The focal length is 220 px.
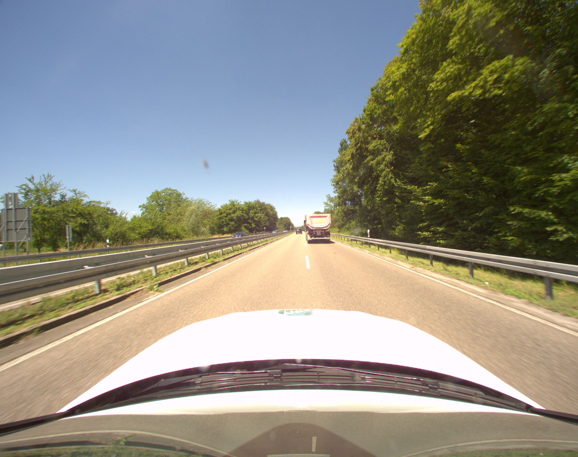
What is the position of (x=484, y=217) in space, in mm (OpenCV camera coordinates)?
(7193, -359, 8117)

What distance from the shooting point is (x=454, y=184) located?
29.5 ft

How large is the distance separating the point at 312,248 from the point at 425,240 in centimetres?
769

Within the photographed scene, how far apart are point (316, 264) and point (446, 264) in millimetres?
5681

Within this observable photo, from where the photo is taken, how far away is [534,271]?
4565 millimetres

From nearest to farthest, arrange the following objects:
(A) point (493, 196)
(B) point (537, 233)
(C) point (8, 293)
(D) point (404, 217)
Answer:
(C) point (8, 293), (B) point (537, 233), (A) point (493, 196), (D) point (404, 217)

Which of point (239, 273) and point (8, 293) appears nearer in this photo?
point (8, 293)

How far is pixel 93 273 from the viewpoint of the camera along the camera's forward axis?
4.84m

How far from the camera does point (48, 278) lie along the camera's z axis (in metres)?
3.95

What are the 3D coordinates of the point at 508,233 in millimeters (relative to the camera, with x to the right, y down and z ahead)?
(6880, 191, 6911)

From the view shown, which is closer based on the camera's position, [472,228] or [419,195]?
[472,228]

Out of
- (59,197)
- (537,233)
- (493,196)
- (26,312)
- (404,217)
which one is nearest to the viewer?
(26,312)

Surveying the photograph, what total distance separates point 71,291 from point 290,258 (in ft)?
27.2

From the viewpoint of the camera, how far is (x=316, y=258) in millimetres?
11329

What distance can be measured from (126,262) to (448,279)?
31.3 feet

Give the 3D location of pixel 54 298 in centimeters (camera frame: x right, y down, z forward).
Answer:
(-544, 159, 494)

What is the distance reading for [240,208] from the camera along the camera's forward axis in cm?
6082

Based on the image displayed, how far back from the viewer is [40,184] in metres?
18.8

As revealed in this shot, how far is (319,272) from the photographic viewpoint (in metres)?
7.65

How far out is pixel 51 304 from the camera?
4473mm

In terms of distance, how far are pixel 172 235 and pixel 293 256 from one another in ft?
82.3

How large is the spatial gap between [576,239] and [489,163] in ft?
10.3

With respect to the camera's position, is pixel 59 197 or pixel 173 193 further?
pixel 173 193
